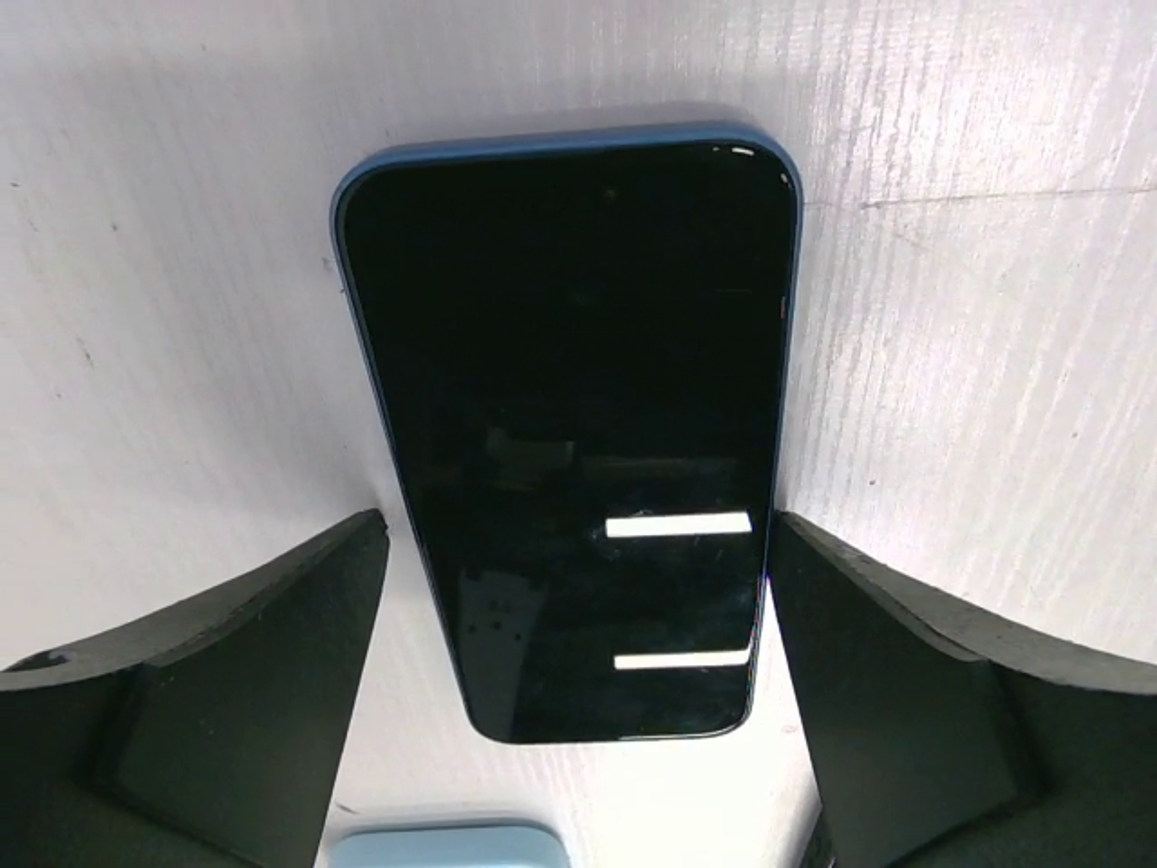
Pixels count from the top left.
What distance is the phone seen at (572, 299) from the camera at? around 11.2cm
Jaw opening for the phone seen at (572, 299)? around 7.0cm
